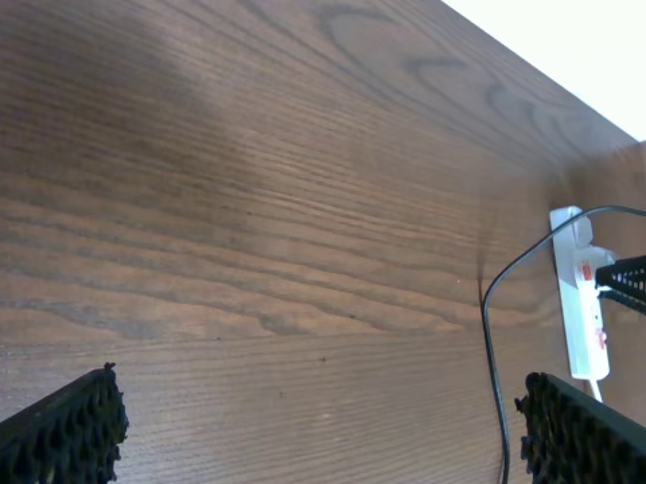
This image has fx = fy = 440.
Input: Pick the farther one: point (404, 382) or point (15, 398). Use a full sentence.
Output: From the camera's viewpoint, the farther of point (404, 382) and point (15, 398) is point (404, 382).
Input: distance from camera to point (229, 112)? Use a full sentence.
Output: Measured from the camera, point (229, 112) is 28.1 cm away.
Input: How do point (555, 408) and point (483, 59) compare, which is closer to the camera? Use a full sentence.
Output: When point (555, 408) and point (483, 59) are compared by distance to the camera, the closer is point (555, 408).
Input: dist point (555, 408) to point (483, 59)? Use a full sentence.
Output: Measured in 3D, the distance from point (555, 408) to point (483, 59) is 50.4 cm.
